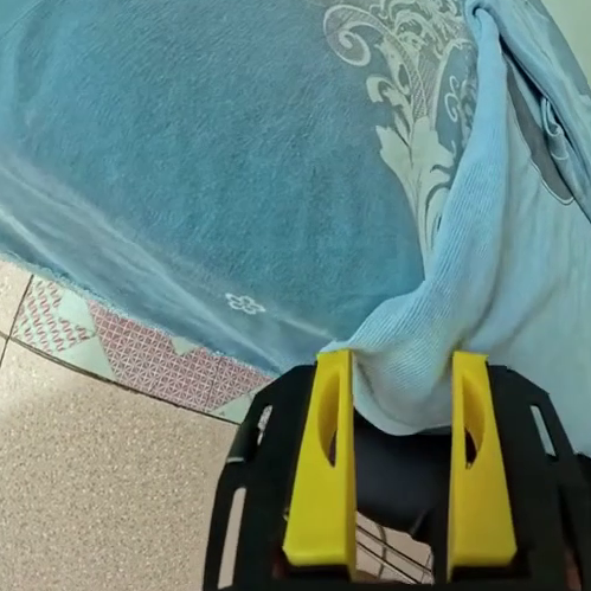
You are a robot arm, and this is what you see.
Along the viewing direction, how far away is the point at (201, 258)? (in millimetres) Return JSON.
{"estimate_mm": 187}
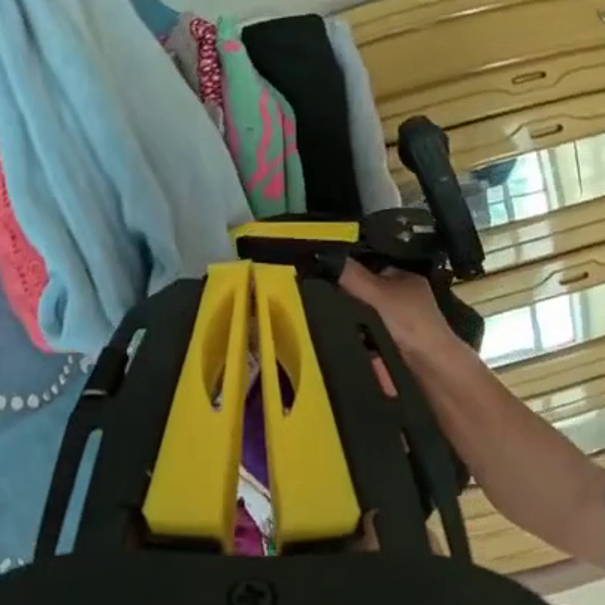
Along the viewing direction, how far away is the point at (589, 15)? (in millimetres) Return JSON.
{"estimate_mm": 637}
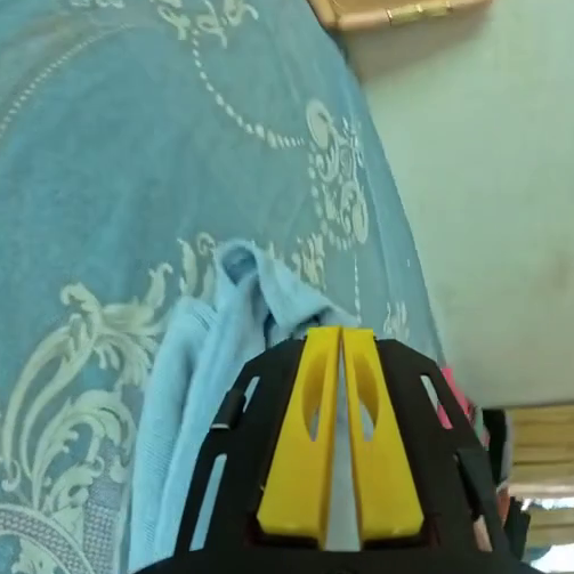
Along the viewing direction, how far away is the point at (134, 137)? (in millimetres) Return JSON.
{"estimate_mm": 228}
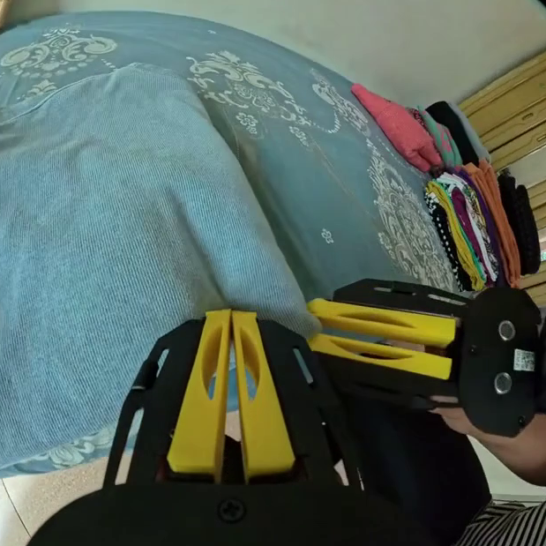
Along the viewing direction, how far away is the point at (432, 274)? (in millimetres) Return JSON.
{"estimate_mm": 738}
